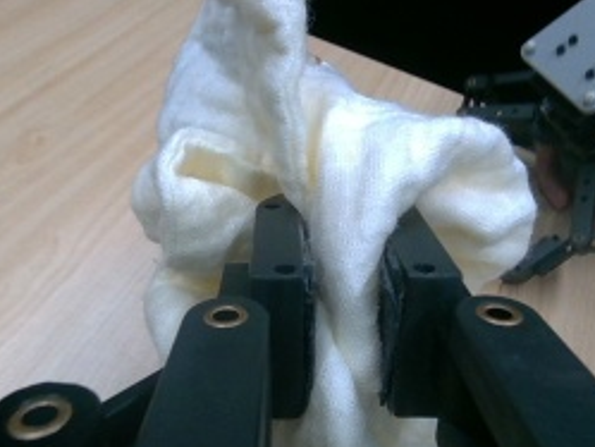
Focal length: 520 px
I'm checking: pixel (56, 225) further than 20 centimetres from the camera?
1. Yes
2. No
1
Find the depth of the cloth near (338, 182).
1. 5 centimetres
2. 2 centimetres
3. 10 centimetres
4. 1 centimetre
3
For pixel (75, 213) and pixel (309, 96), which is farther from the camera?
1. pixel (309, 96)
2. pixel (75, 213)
2
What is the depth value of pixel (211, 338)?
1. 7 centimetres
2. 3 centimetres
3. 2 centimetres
1
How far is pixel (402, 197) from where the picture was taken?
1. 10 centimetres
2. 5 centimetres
1
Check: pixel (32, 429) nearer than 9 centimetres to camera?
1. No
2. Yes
2
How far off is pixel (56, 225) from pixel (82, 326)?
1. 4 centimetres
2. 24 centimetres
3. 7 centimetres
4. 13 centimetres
3
